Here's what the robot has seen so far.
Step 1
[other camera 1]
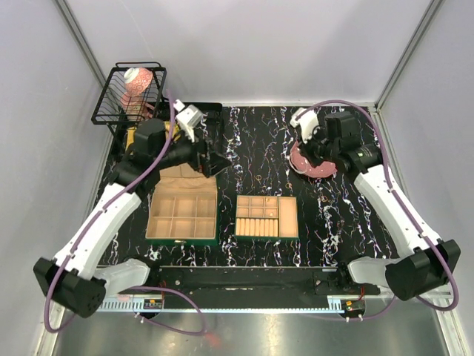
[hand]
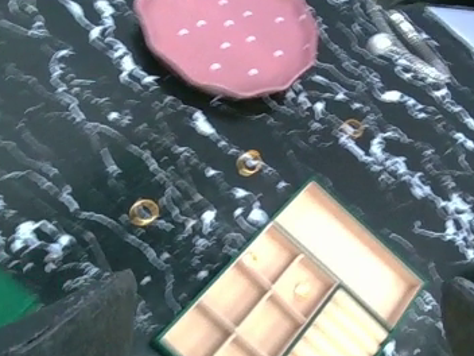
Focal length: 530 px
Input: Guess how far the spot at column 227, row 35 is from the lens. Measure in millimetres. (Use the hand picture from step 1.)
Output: 586
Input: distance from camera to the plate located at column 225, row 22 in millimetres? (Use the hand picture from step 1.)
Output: 594
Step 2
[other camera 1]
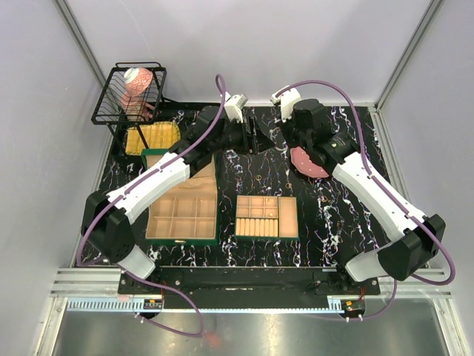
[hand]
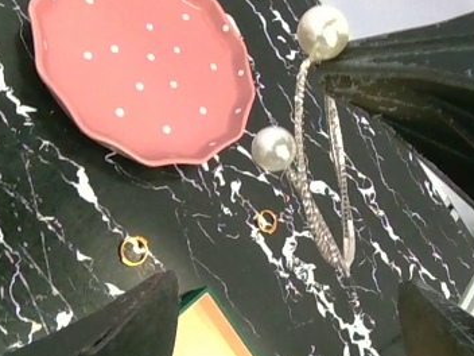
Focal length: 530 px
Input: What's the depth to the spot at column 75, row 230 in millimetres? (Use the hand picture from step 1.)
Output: 456
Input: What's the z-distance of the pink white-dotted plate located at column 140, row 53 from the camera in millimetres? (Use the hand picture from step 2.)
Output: 468
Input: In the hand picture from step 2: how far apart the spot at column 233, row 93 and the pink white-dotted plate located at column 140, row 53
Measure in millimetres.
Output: 92
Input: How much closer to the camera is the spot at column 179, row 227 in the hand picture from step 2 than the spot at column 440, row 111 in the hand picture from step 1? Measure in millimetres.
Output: 191
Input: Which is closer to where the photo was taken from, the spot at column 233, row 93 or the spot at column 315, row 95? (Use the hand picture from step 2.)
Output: spot at column 233, row 93
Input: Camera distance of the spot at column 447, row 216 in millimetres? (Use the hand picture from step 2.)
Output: 664
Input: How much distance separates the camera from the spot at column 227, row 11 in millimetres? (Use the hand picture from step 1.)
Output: 602
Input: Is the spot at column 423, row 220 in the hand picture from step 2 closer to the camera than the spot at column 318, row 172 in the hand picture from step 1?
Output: no
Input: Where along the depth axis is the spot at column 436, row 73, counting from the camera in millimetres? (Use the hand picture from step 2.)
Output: 136
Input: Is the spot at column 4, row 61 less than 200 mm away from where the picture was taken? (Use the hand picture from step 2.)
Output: no
